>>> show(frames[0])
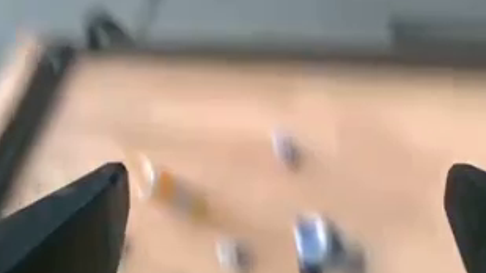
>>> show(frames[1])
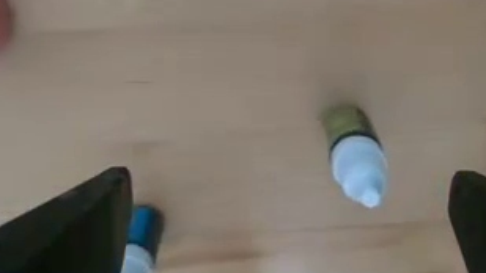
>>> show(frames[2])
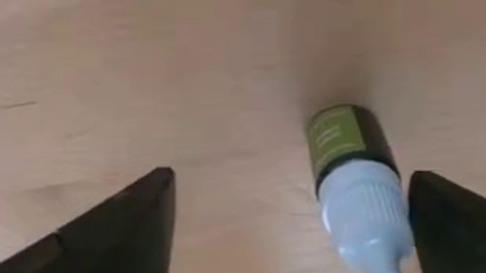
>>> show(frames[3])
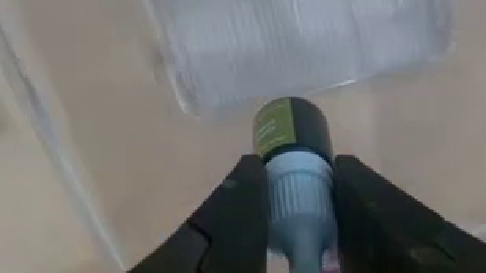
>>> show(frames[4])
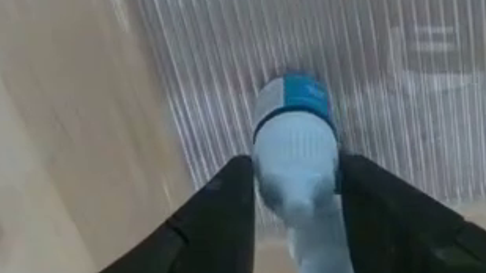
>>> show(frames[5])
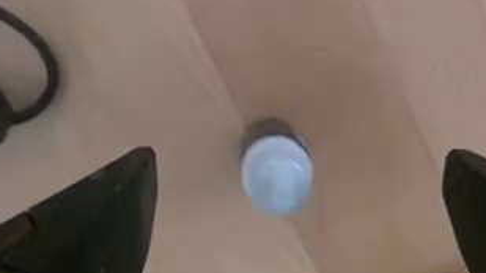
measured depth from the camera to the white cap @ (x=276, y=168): 0.125 m
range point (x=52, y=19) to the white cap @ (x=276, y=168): 0.080 m
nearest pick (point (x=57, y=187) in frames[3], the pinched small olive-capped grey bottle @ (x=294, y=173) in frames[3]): The pinched small olive-capped grey bottle @ (x=294, y=173) in frames[3]
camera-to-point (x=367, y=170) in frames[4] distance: 0.096 m
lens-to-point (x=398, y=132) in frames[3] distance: 0.245 m
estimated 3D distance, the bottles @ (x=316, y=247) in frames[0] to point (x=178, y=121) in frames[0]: 0.261 m
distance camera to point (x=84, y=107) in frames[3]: 0.235 m
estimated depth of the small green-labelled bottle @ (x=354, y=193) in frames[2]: 0.099 m
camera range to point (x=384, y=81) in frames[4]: 0.134 m
